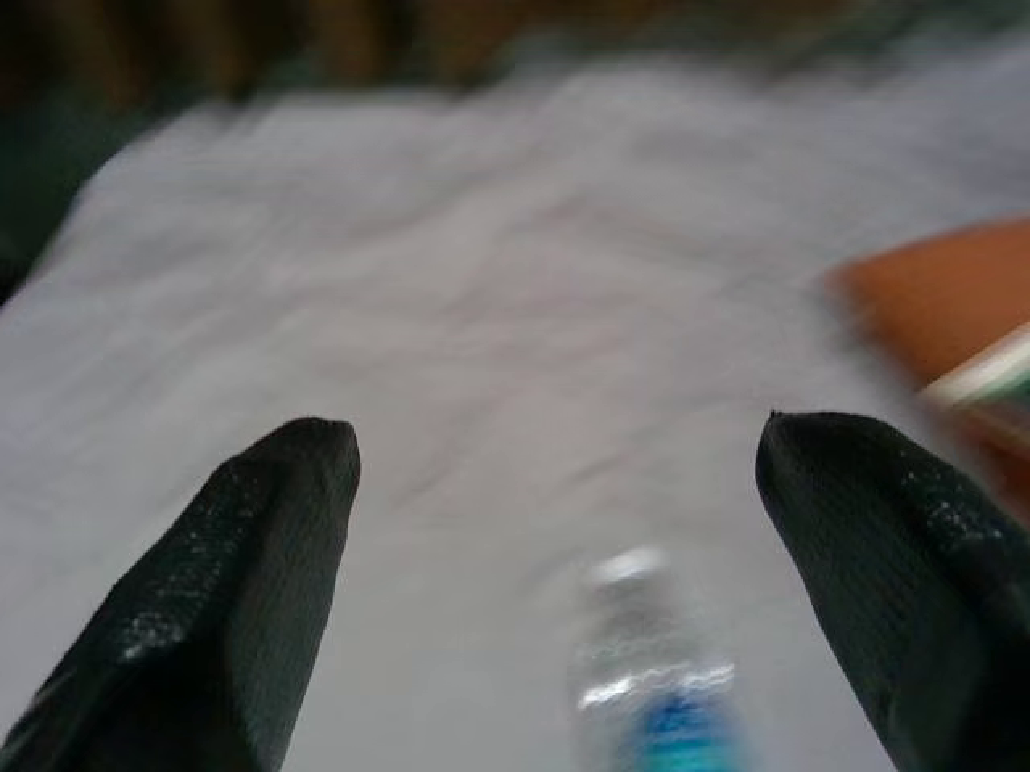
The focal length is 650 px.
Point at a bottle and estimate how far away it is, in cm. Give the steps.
Pixel: (652, 684)
Endpoints: (572, 669), (718, 657)
Size in pixels = √((718 - 572)² + (669 - 657)²) = 146 px
Actual size ≈ 7.5 cm
Distance = focal length × actual size / size in pixels = 650 × 7.5 / 146 = 33.4 cm
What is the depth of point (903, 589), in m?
0.067
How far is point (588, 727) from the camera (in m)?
0.310
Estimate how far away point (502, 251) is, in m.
0.597
